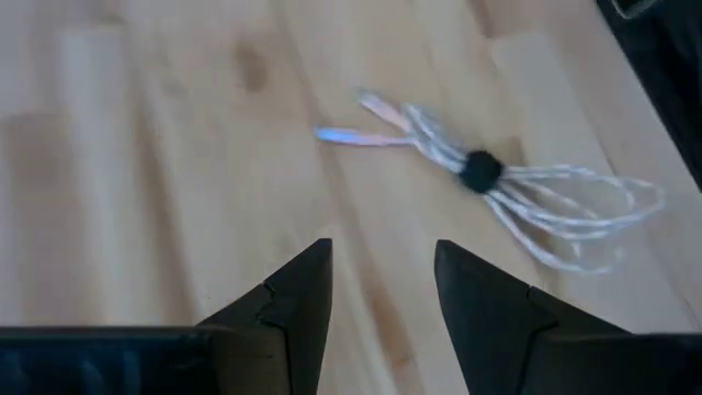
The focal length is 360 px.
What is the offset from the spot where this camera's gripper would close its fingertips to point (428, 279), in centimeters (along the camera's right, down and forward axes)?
(3.2, 2.5, 9.2)

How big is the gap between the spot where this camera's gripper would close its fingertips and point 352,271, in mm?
92

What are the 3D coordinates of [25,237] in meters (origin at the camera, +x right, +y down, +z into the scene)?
(-0.176, 0.020, 0.189)

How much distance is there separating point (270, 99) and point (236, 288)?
0.114 meters

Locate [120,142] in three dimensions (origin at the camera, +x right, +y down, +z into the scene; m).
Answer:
(-0.136, -0.034, 0.206)

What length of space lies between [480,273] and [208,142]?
180mm

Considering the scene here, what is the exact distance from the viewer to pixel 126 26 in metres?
0.223

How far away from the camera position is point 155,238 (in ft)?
0.638

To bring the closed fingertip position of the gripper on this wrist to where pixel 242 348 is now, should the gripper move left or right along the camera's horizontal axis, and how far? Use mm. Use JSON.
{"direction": "left", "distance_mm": 23}

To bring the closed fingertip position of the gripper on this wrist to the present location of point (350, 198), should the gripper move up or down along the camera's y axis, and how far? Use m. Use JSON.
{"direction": "up", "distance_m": 0.021}

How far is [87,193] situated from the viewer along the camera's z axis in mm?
197

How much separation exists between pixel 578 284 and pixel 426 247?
0.094 metres

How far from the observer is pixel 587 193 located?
0.221m

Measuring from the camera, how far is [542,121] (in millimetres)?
231

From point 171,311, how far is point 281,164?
0.099 metres

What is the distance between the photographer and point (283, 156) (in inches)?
8.32

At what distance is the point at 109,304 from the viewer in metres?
0.185

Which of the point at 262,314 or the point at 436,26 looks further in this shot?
the point at 436,26

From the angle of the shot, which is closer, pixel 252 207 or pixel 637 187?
pixel 252 207

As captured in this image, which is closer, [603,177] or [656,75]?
[603,177]

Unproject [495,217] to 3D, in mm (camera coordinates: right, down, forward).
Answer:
(85, 10, 213)

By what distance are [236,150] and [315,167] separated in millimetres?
48

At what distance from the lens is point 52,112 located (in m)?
0.207

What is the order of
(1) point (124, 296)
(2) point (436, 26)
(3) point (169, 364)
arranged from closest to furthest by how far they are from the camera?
(3) point (169, 364)
(1) point (124, 296)
(2) point (436, 26)

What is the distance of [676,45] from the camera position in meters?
0.228

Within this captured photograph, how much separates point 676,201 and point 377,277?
0.200 meters

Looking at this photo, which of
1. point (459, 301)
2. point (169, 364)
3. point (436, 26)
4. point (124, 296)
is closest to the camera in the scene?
point (169, 364)
